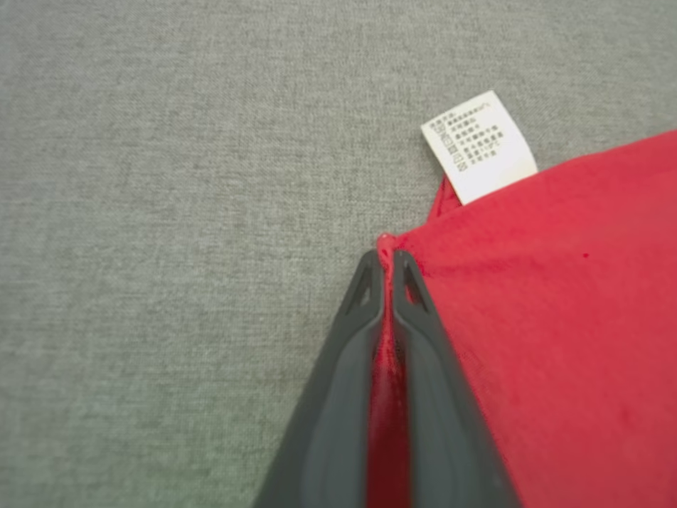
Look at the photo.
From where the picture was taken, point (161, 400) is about 88 millimeters away.
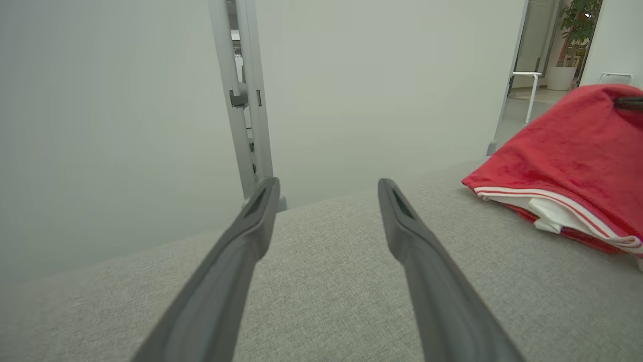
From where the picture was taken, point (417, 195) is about 361 millimeters away.
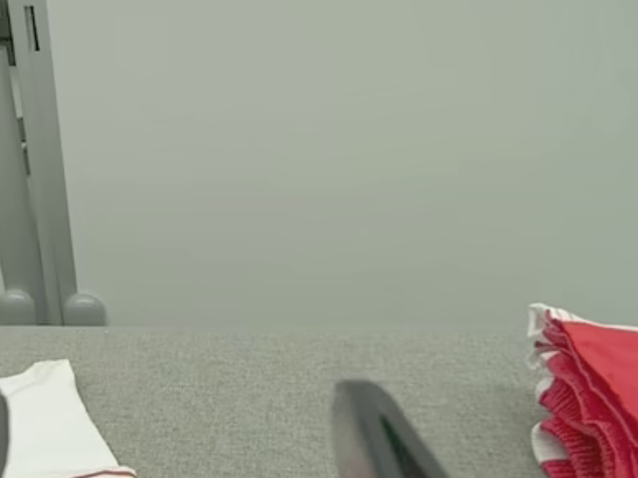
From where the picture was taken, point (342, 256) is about 763 millimeters away.
